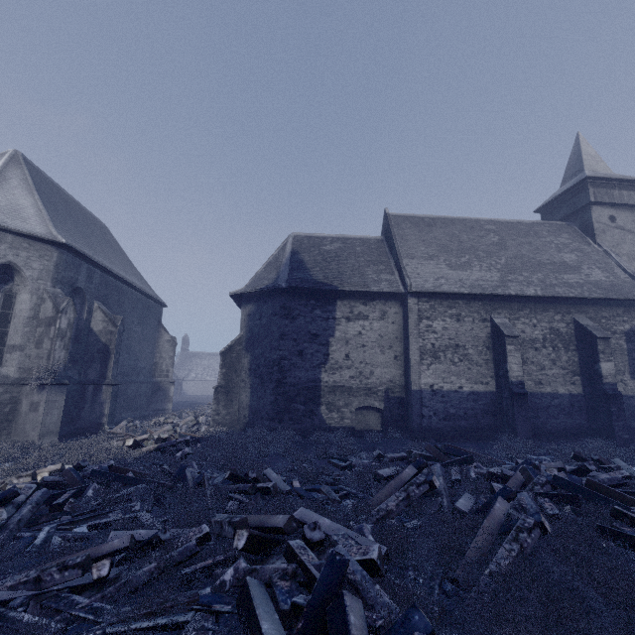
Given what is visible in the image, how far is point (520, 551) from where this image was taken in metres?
4.02

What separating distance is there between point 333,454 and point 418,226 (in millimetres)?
14841

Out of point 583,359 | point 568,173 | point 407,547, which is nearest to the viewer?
point 407,547

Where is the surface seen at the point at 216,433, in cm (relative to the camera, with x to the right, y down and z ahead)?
(-455, 522, 1434)

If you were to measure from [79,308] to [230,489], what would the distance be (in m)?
12.1

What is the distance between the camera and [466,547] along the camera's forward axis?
13.9ft

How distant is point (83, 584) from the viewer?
357 cm

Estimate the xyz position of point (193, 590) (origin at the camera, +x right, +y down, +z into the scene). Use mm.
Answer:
(-1371, 3033, 3523)

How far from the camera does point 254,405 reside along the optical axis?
15758 mm

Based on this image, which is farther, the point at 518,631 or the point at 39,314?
the point at 39,314

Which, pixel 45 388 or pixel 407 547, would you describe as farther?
pixel 45 388

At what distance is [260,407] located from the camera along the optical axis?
15.5 m

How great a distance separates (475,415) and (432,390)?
227cm

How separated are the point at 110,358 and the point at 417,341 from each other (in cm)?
1410

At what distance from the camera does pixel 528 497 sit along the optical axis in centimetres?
561

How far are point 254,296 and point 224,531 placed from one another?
44.4ft

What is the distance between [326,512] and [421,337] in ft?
36.3

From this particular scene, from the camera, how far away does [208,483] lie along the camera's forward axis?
6598mm

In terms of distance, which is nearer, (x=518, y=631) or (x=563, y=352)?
(x=518, y=631)

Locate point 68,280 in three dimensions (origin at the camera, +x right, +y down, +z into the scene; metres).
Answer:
(-10.20, -1.53, 13.03)

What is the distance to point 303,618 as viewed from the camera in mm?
2736

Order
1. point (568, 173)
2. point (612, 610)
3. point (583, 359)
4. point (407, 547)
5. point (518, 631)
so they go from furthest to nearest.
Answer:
1. point (568, 173)
2. point (583, 359)
3. point (407, 547)
4. point (612, 610)
5. point (518, 631)

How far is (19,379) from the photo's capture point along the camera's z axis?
1107cm
